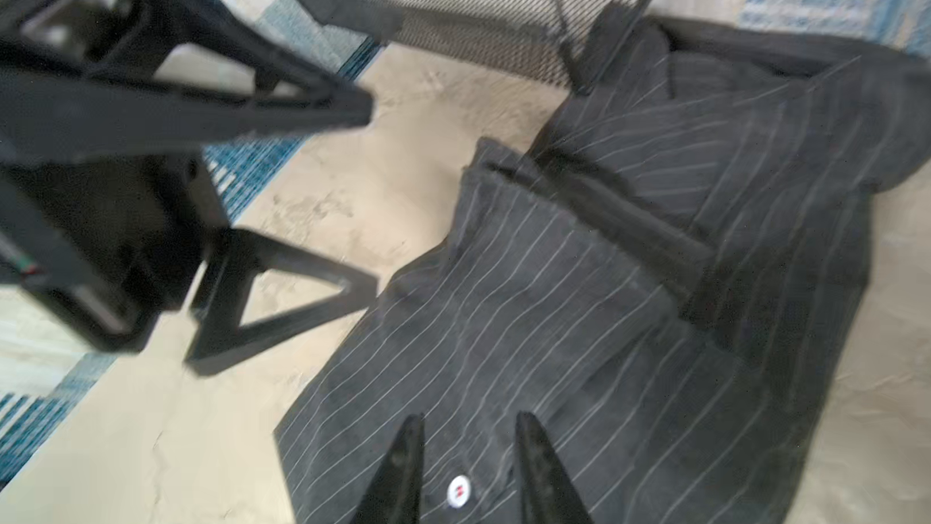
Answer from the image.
If the pinstriped cloth at pixel [634, 296] gets towed away from the middle of the image, which side goes last, right or left?
left
Would pulling the pinstriped cloth at pixel [634, 296] to the right bring it closer to the centre of the photo?
no
